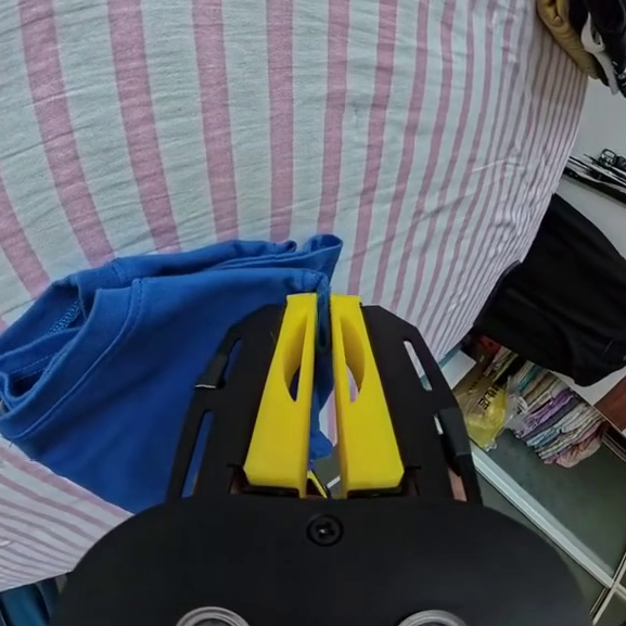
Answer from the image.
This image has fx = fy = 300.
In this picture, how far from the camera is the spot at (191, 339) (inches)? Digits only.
7.7

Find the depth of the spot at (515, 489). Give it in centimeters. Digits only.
158.8

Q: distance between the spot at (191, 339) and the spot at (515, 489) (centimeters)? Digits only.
232.9

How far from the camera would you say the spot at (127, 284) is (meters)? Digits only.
0.146

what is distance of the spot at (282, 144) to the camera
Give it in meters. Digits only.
0.168

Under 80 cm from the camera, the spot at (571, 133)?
Yes.

